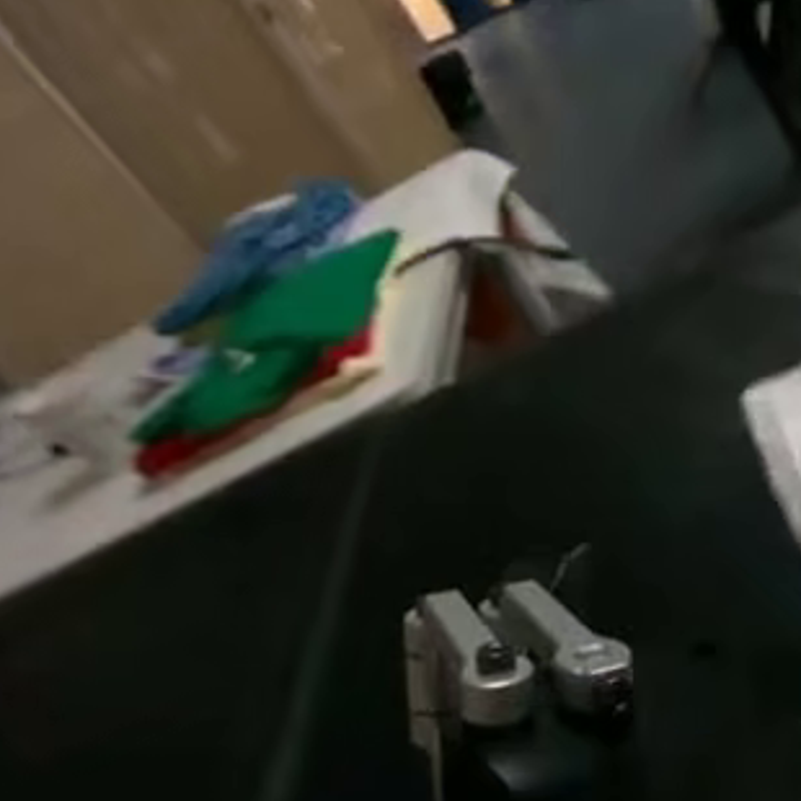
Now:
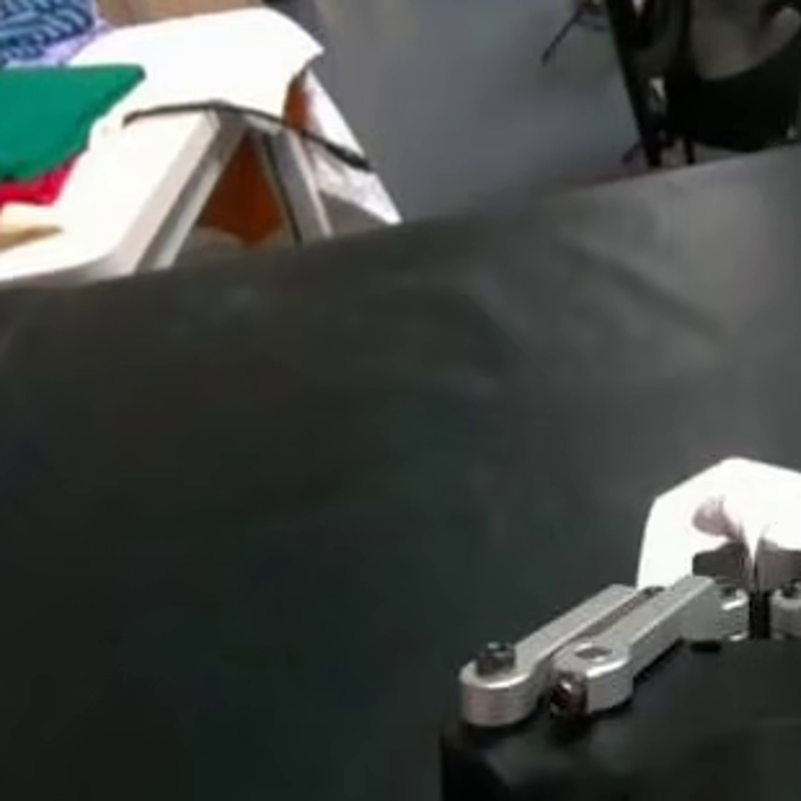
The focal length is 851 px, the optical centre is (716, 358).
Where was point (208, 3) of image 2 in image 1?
[418, 153]
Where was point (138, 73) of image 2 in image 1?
[394, 234]
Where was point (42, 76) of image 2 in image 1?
[334, 256]
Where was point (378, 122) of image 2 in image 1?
[571, 211]
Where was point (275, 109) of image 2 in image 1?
[493, 231]
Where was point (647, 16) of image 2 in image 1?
[774, 45]
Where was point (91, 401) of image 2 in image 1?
[437, 489]
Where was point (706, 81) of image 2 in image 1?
out of view
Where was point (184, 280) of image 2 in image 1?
[472, 387]
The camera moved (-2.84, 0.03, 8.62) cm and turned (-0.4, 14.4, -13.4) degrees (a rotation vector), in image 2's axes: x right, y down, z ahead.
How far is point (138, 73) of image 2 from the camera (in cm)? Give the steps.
In image 1: (394, 234)
Lens distortion: too large to triangulate
Estimated depth ≈ 71.1 cm
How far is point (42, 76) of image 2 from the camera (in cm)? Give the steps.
In image 1: (334, 256)
Lens distortion: too large to triangulate
Estimated depth ≈ 68.9 cm
